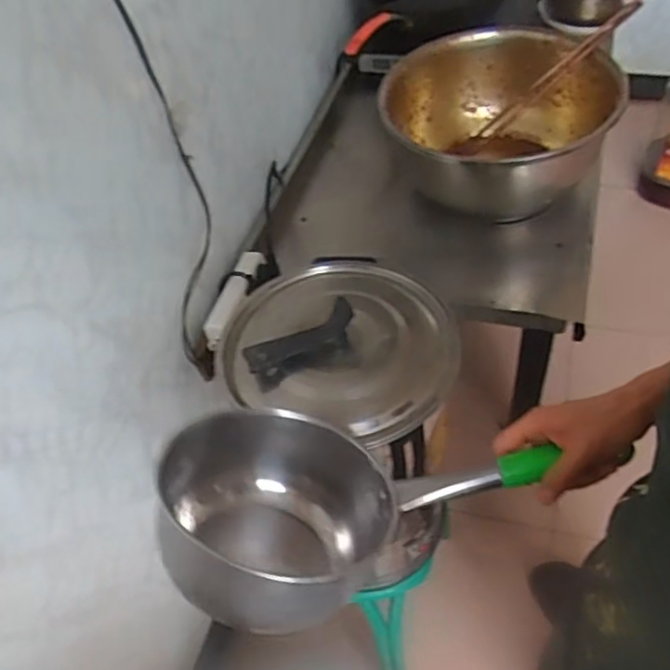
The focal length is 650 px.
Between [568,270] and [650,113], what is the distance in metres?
1.190

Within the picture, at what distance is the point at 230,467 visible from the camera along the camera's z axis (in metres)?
0.538

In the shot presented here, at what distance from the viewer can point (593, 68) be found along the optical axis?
41.96 inches

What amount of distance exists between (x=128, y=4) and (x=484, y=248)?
2.009ft

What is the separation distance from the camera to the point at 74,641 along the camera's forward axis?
0.802m

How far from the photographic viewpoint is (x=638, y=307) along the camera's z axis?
1.795 metres

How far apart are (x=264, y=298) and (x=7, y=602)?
41.9 centimetres

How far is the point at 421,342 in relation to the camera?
673mm

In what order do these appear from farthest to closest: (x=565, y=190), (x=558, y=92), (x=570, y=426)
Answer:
(x=558, y=92), (x=565, y=190), (x=570, y=426)

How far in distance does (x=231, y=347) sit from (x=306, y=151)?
619 millimetres

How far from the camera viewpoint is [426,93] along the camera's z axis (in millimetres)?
1167

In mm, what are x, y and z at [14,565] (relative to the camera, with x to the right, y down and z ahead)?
(-338, 244, 691)

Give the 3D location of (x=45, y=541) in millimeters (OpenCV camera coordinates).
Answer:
(-325, 233, 737)

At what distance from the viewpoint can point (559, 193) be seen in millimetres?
1039

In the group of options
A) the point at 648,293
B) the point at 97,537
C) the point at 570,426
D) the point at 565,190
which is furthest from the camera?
the point at 648,293

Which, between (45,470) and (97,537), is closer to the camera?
(45,470)

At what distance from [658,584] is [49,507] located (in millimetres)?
645

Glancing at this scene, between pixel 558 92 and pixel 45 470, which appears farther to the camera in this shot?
pixel 558 92

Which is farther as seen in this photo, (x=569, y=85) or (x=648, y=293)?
(x=648, y=293)

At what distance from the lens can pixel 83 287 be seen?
2.405 ft

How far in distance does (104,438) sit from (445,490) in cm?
48.3

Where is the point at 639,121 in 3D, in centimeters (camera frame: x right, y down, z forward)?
(90.2, -63.1, 190.1)

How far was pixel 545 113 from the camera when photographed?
3.656 feet
